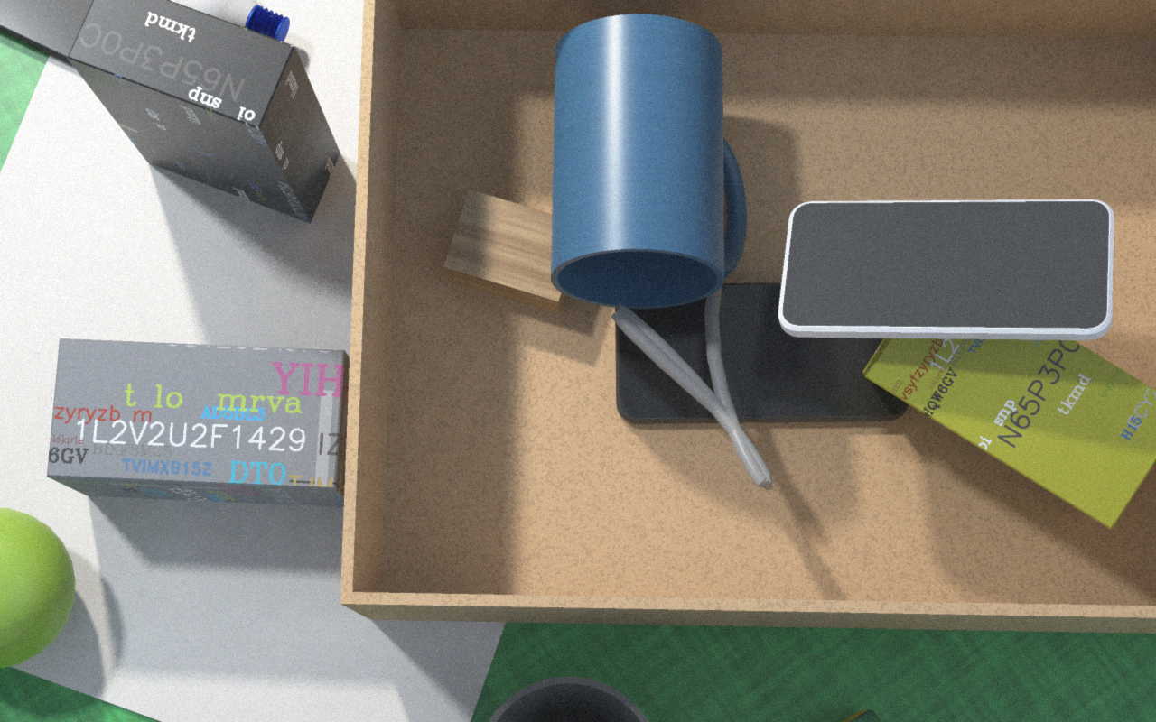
Q1. Depth reading at point (x=709, y=412)? (Unit: cm)
A1. 96.9 centimeters

Q2. What distance separates the phone at pixel (x=949, y=270) from the camera? (Unit: cm)
A2. 87.8 centimeters

Q3. Distance, point (x=904, y=222) to the block at pixel (x=504, y=251)? (Unit: cm)
A3. 19.2 centimeters

Q4. Depth reading at the box at pixel (x=209, y=101)? (Unit: cm)
A4. 84.4 centimeters

